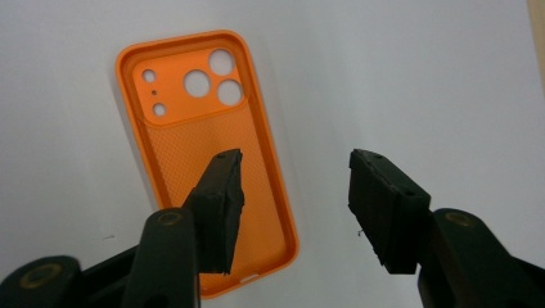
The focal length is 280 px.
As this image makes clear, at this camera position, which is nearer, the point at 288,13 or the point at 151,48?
the point at 151,48

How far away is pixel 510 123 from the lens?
247mm

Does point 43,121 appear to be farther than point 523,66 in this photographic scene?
No

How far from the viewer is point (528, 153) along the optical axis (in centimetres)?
25.3

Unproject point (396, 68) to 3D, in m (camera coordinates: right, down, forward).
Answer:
(0.095, -0.065, 0.212)

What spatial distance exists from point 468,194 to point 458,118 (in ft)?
0.212

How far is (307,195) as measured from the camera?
0.192 meters

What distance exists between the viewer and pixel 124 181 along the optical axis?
0.160 m

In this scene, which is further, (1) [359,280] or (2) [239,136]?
(1) [359,280]

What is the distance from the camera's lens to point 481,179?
0.238 m

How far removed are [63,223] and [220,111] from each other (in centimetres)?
10.7

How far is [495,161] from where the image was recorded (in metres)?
0.242

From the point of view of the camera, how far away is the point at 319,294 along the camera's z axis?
0.196 m

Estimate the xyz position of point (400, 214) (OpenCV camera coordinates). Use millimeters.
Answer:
(32, 15, 70)

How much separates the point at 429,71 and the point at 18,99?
0.272 meters

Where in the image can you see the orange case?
(198, 140)

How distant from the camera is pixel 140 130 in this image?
16.0 cm
